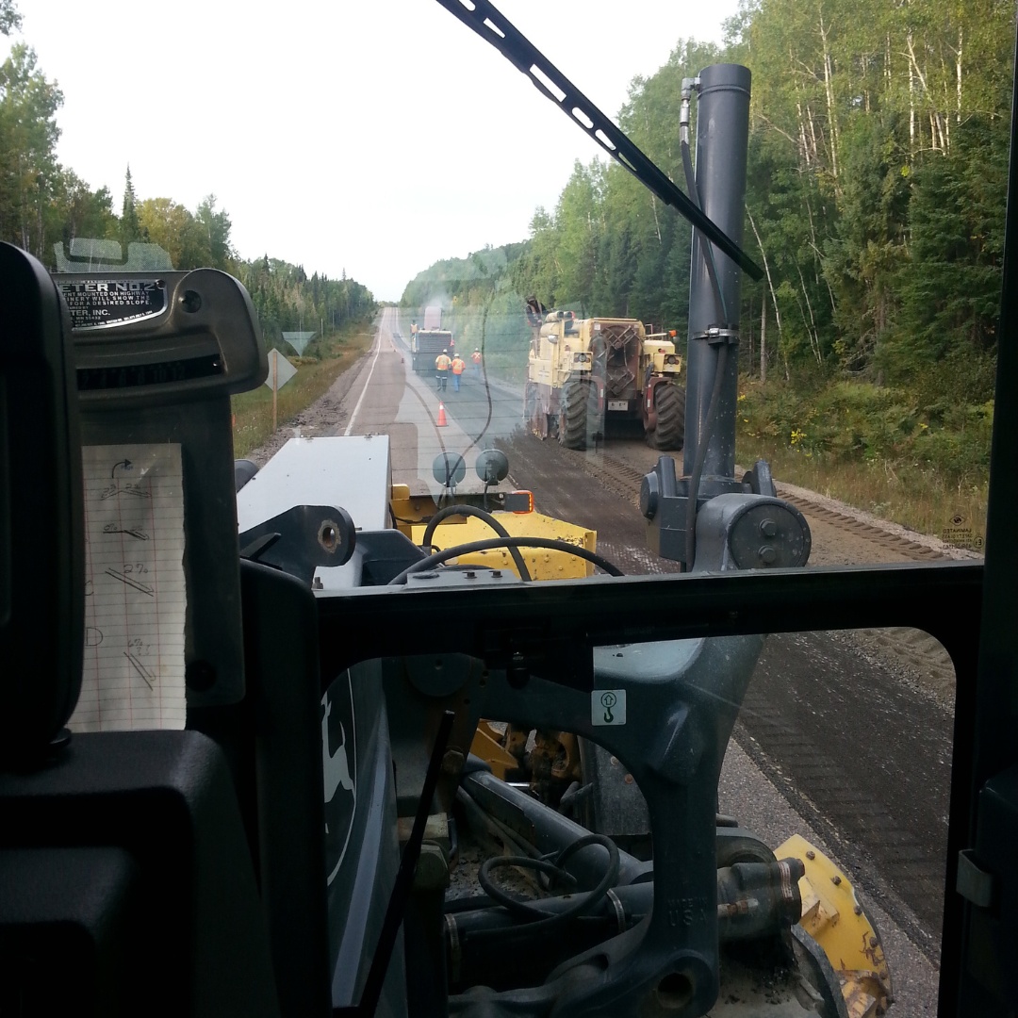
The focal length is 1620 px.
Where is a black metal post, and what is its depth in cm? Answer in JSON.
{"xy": [703, 296], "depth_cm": 367.9}
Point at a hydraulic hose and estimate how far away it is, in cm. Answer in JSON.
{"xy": [505, 544], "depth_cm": 418.3}
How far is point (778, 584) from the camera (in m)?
3.756
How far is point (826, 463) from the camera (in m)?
3.670
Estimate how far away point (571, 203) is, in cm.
349.1
